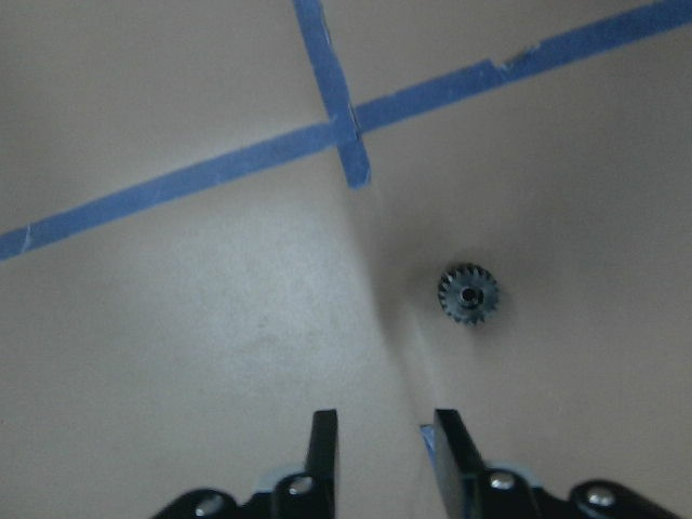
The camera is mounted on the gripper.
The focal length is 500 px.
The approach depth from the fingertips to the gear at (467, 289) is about 0.03 m.
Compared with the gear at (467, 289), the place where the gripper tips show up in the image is lower.
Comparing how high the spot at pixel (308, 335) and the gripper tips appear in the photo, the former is higher.
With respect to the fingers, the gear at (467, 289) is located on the right.
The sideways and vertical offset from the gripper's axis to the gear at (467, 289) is 0.03 m right and 0.04 m up.
